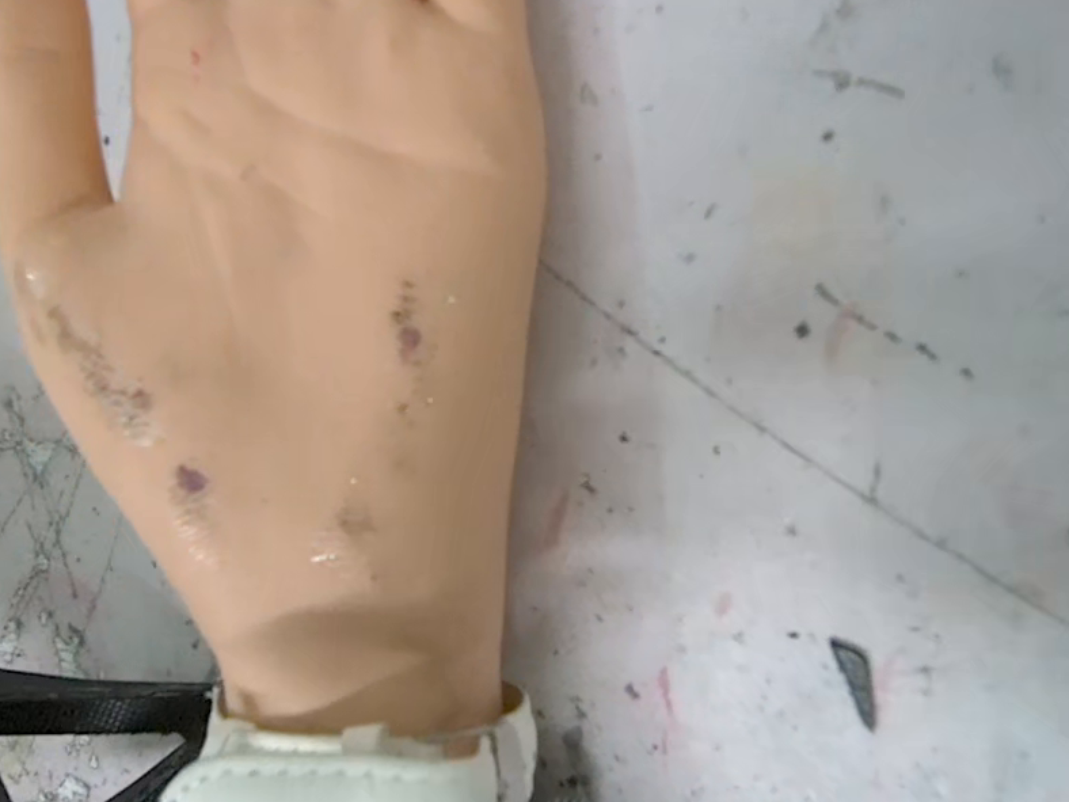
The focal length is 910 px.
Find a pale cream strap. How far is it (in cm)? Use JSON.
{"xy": [372, 799], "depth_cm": 12.7}
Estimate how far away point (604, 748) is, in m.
0.155
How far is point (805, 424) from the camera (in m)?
0.125
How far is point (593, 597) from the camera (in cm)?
15.1
